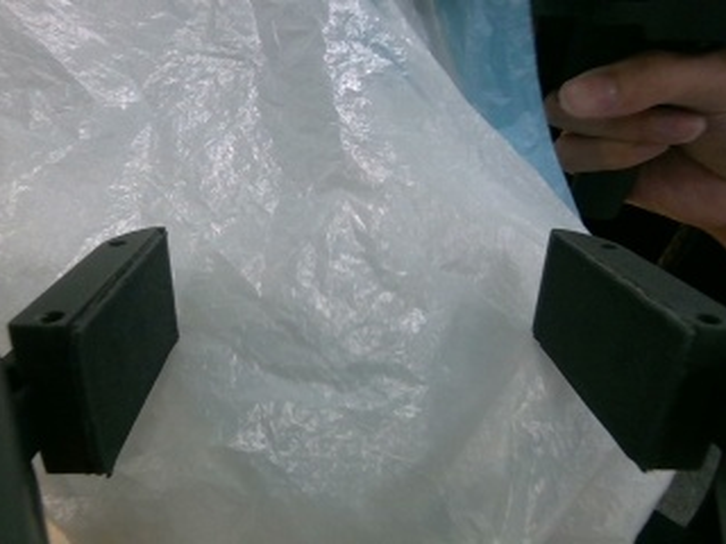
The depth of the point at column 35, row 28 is 126 millimeters.
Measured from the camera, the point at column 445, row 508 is 108 millimeters away.
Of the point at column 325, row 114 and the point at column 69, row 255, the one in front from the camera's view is the point at column 69, row 255.
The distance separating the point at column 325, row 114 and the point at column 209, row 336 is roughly 64 millimeters.
